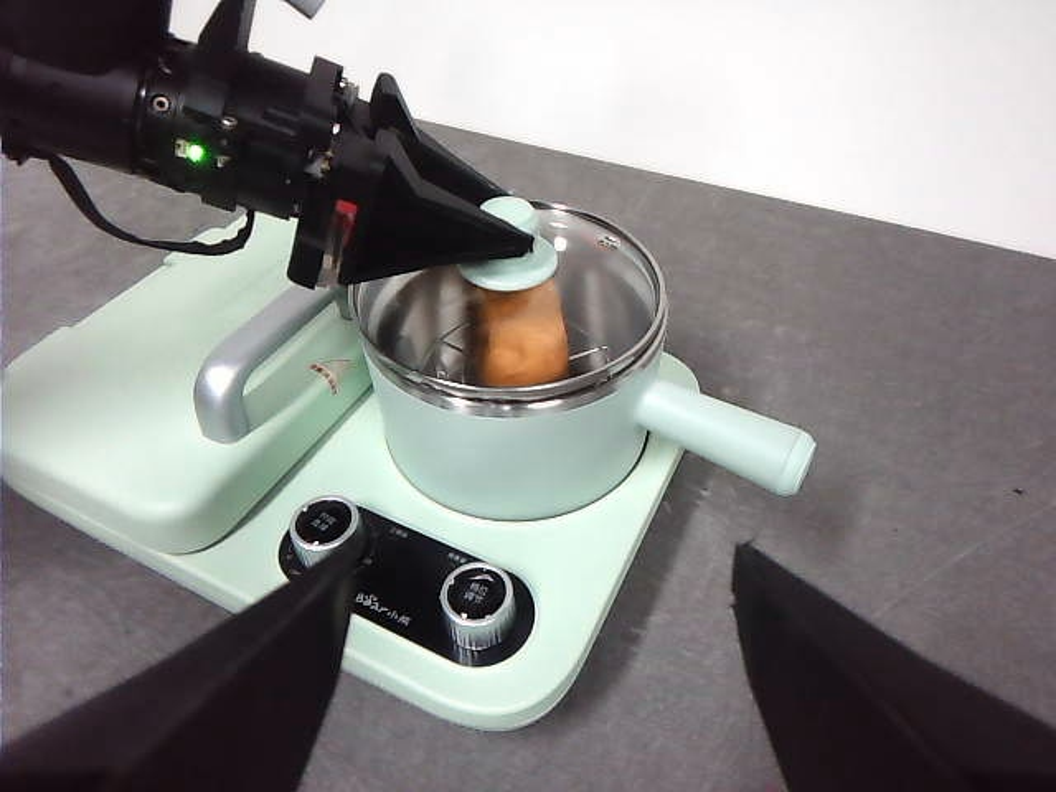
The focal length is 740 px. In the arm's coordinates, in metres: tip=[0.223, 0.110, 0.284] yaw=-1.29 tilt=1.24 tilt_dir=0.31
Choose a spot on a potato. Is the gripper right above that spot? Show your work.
Potato: pixel (517, 335)
Going straight down, the gripper lands: below the image
Offset right in the image ≈ -0.020 m
Offset up in the image ≈ 0.223 m
Image right, in the arm's axes = (cos(yaw), sin(yaw)) = (cos(-1.29), sin(-1.29)) = (0.277, -0.961)
Image up, in the arm's axes = (-sin(yaw), cos(yaw)) = (0.961, 0.277)
Move = offset right × image right + offset up × image up = -0.020 × (0.277, -0.961) + 0.223 × (0.961, 0.277) = (0.209, 0.081) m
New position = tip + move = (0.223, 0.110) + (0.209, 0.081) = (0.432, 0.191) m
Distance to move = √(0.209² + 0.081²) = 0.224 m
Lined up (within 0.02 m)? 0.224 ≥ 0.02, so no
